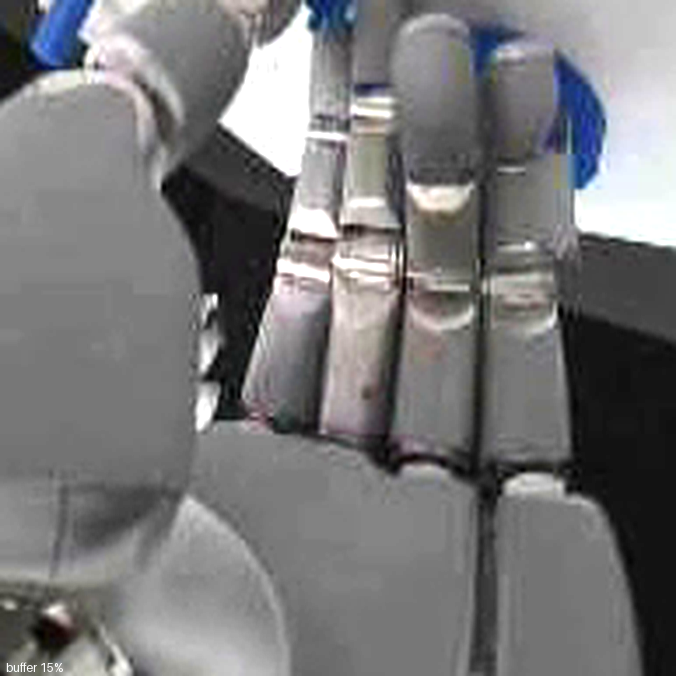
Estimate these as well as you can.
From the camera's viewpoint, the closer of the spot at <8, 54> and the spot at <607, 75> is the spot at <607, 75>.
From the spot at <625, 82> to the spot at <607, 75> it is 5 mm.
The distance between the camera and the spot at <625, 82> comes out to 103 mm.
